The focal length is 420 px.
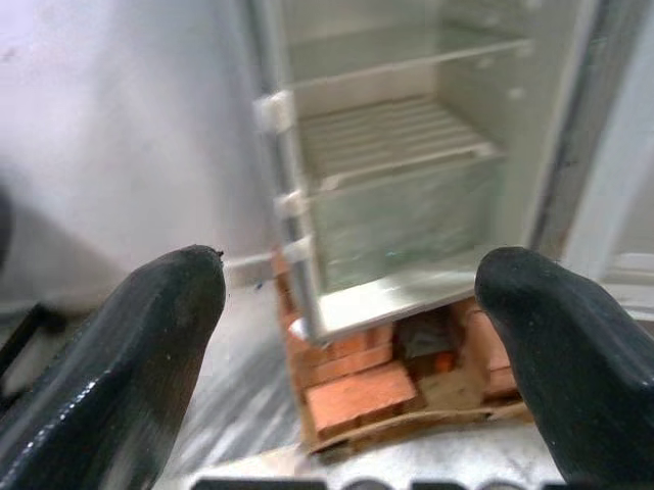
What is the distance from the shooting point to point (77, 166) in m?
0.884

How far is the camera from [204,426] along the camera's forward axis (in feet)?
2.835

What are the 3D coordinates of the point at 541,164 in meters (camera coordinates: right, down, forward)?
(0.337, -0.128, 0.659)

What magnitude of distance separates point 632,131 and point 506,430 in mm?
593

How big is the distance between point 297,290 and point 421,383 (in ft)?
1.344

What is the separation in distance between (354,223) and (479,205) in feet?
0.829

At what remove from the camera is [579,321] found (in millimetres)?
68

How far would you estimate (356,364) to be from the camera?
2.787 ft

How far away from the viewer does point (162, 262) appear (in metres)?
0.082

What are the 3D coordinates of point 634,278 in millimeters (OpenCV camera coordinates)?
(454, 49, 615)

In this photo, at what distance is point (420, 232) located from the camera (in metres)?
0.791

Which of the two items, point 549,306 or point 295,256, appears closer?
point 549,306

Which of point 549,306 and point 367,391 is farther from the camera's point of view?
point 367,391

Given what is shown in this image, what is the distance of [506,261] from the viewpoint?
0.092 m

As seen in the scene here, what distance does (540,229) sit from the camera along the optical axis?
723 mm

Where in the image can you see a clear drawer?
(398, 219)

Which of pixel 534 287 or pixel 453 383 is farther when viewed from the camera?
pixel 453 383

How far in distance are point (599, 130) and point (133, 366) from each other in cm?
66.2
